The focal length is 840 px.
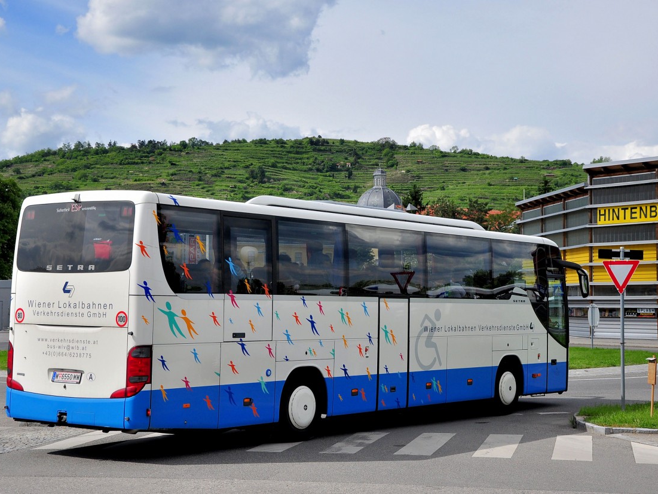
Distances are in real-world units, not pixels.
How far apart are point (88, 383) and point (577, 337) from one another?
1840 inches

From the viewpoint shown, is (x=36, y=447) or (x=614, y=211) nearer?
(x=36, y=447)

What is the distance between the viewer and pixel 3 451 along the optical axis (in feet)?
35.3

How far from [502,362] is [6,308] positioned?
46.8m

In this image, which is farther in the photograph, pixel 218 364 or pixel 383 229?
pixel 383 229

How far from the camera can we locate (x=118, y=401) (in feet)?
31.1

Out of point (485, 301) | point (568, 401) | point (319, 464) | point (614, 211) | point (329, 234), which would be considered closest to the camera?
point (319, 464)

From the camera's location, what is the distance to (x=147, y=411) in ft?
31.2

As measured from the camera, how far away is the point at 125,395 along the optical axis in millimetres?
9445

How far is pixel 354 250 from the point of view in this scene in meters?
12.7

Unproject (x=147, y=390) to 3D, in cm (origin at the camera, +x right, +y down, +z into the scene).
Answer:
(-205, 163, 956)

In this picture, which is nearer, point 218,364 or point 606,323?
point 218,364

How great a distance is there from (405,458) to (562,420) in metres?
5.19

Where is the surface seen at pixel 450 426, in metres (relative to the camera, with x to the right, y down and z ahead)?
(2.00, 2.95, 13.89)

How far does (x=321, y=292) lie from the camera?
12086 millimetres

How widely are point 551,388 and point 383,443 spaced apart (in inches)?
263

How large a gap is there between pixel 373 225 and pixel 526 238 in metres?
4.78

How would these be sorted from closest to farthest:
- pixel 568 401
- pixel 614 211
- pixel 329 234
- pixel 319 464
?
pixel 319 464
pixel 329 234
pixel 568 401
pixel 614 211

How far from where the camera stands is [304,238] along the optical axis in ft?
39.0

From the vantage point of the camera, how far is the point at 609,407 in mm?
14438

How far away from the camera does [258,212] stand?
37.1 feet

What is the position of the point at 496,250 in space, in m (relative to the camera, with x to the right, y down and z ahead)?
(3.12, 0.07, 15.69)

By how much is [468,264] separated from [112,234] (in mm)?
7166
